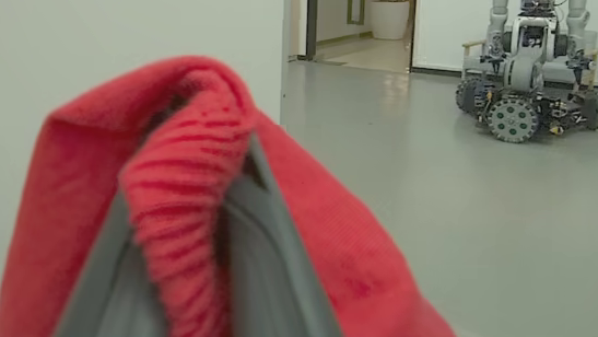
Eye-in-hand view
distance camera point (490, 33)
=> 10.5 feet
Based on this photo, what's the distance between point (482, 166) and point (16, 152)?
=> 7.4 feet
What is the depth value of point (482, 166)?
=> 8.5 feet
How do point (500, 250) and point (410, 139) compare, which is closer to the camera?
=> Point (500, 250)
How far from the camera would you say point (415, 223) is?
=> 6.6 feet
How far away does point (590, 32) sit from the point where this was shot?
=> 11.3 feet
